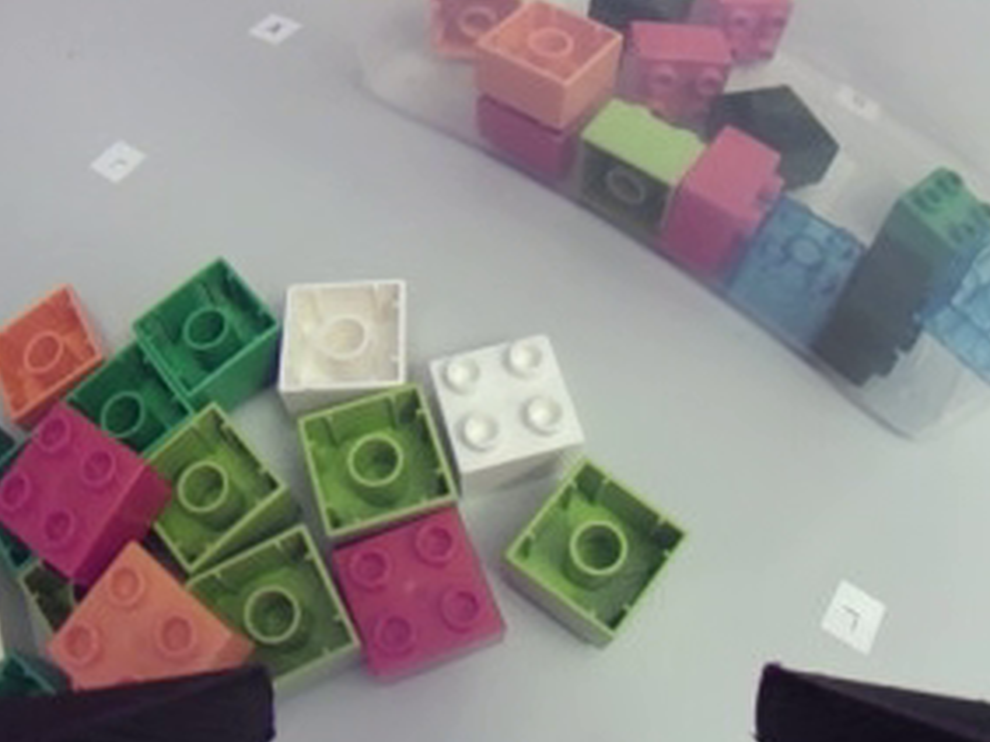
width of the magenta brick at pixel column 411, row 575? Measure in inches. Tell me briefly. Maybe 1.2 inches.
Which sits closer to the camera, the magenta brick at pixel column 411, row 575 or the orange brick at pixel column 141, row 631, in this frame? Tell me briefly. The orange brick, it seems.
